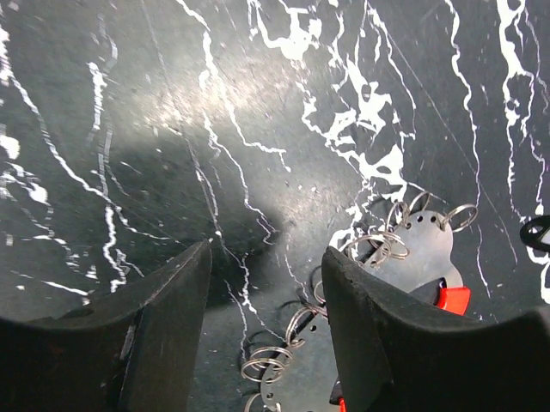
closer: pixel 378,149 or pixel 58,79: pixel 58,79
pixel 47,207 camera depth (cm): 14.5
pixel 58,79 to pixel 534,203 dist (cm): 28.2
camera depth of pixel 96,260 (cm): 15.5
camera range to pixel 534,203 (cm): 22.2
